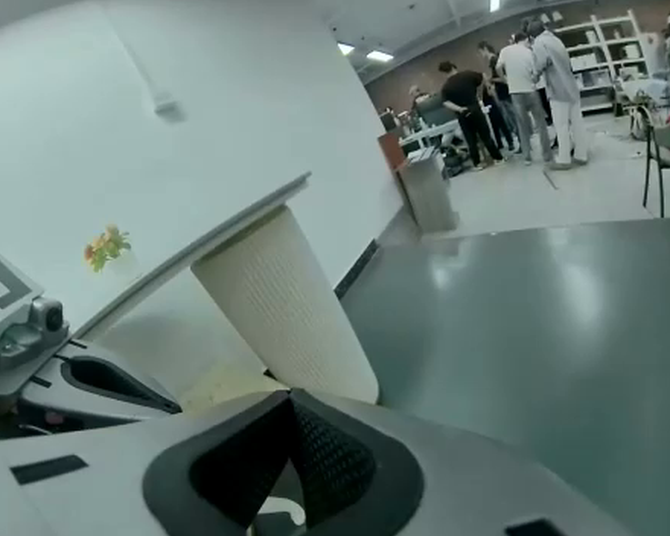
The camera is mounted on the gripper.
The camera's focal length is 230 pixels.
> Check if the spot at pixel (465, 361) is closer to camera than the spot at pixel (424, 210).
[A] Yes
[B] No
[A]
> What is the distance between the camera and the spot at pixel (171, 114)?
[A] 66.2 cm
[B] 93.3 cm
[B]
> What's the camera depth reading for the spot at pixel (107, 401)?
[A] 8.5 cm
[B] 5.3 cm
[A]
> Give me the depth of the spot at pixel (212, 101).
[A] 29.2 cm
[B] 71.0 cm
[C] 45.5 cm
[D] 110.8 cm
[D]
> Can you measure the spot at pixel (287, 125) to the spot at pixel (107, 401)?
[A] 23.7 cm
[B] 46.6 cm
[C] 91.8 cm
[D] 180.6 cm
[D]
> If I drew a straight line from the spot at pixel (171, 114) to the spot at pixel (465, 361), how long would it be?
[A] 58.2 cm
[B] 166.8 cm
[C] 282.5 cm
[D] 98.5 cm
[B]
